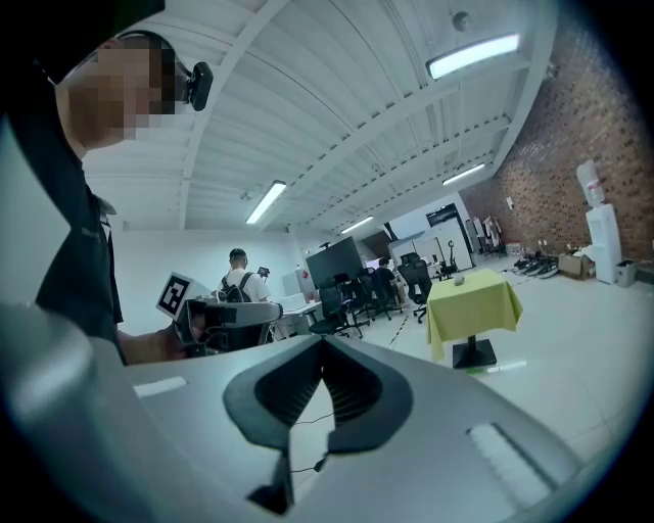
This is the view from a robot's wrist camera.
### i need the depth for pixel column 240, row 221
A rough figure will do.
316 centimeters

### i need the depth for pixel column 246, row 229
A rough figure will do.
339 centimeters

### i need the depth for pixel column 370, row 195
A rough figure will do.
390 centimeters

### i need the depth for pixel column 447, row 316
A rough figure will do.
95 centimeters

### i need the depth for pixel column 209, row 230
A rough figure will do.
276 centimeters

